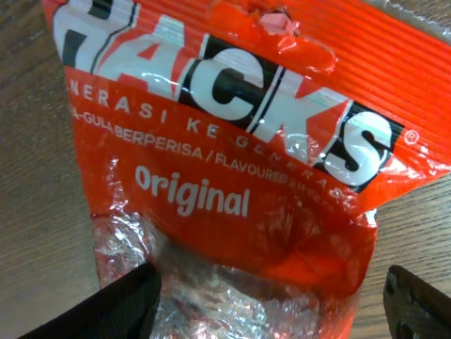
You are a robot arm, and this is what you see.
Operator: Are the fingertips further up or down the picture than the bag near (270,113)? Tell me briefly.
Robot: In the picture, the fingertips appear further down.
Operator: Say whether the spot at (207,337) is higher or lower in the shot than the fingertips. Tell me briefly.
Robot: The spot at (207,337) is lower in the shot.
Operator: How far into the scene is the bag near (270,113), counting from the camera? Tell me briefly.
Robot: The camera is 7.3 centimetres from the bag.
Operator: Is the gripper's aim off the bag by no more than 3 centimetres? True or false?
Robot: False
